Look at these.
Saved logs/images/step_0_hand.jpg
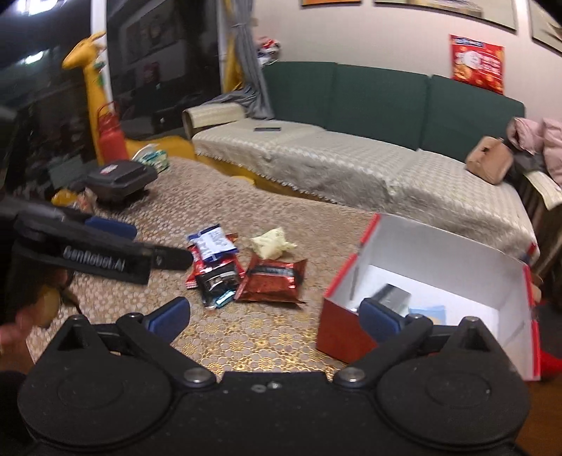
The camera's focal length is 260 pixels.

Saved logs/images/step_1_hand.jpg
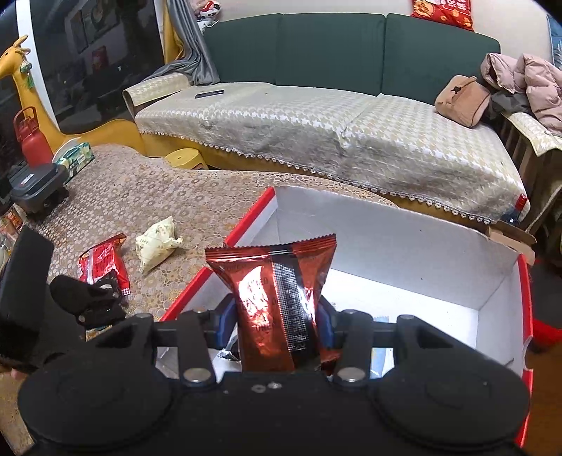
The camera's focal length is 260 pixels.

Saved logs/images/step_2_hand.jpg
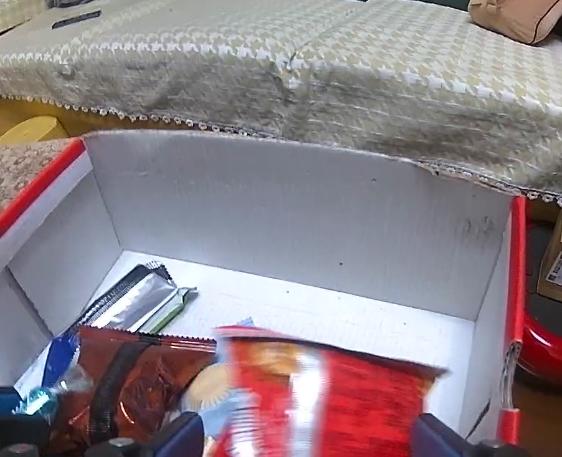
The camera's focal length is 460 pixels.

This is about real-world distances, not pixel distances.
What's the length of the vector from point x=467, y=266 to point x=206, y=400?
16 centimetres
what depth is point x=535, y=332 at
67 centimetres
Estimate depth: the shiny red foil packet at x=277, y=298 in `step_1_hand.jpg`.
12 centimetres
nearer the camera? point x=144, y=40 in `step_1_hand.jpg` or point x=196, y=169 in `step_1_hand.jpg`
point x=196, y=169 in `step_1_hand.jpg`
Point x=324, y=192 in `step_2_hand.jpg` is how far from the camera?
26 centimetres
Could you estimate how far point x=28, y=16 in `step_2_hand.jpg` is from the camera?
149 centimetres
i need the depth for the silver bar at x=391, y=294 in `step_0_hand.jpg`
35 centimetres
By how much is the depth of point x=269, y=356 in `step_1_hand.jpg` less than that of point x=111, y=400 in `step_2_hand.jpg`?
8 centimetres
